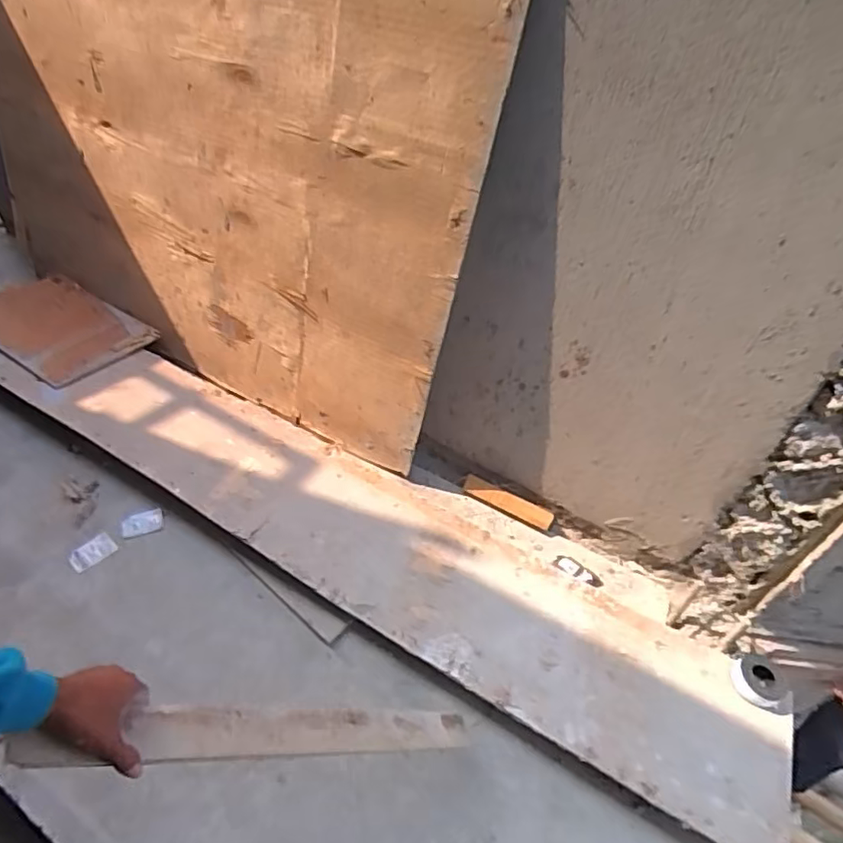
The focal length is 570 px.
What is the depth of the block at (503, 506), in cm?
146.9
